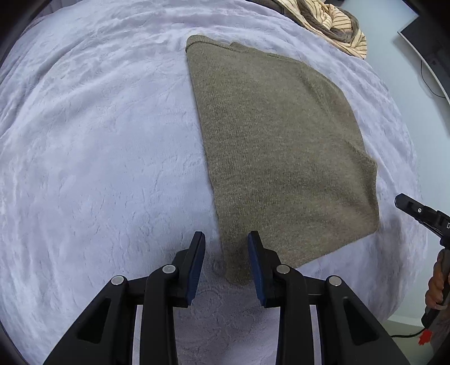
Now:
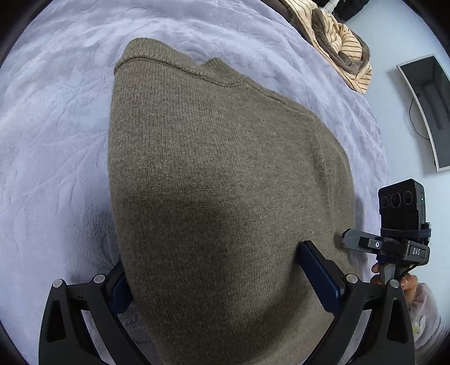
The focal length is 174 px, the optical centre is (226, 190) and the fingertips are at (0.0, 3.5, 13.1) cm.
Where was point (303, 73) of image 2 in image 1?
[295, 45]
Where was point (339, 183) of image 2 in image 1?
[331, 97]
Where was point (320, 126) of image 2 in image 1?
[306, 67]
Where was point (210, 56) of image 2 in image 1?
[231, 42]
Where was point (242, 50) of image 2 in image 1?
[250, 37]
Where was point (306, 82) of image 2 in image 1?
[297, 49]
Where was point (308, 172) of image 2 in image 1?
[299, 84]
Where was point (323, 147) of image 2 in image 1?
[309, 75]
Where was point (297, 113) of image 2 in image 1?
[287, 61]
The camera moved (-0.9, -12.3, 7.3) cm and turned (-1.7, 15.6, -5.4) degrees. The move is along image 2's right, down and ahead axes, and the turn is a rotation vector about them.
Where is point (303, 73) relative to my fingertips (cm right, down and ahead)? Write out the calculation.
Same point in image 1: (295, 45)
Lens distortion: too large to triangulate
Depth ≈ 18.4 cm
Right of the camera ≈ 10.6 cm
Down from the camera ≈ -16.3 cm
Offset = (right, down, depth) − fingertips = (10.6, -16.3, 18.4) − (0.0, 3.5, 13.1) = (10.6, -19.8, 5.3) cm
Between the fingers? no
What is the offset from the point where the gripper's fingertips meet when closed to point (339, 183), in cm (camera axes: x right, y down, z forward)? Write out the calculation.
Same point in image 1: (331, 97)
Lens distortion: too large to triangulate
Depth ≈ 15.2 cm
Right of the camera ≈ 11.7 cm
Down from the camera ≈ -0.8 cm
Offset = (right, down, depth) − fingertips = (11.7, -0.8, 15.2) − (0.0, 3.5, 13.1) = (11.7, -4.3, 2.1) cm
Between the fingers? no
